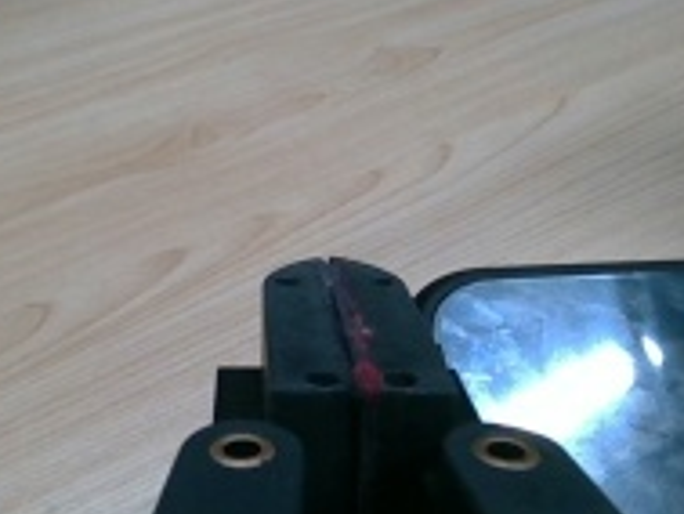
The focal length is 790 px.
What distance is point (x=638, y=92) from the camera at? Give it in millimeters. 357mm
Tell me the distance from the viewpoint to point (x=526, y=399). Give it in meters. 0.113m
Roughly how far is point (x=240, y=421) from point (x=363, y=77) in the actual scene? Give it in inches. 11.8in
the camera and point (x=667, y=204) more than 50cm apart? no
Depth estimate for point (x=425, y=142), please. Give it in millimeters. 324mm
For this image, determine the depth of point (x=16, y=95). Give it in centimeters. 33.6cm
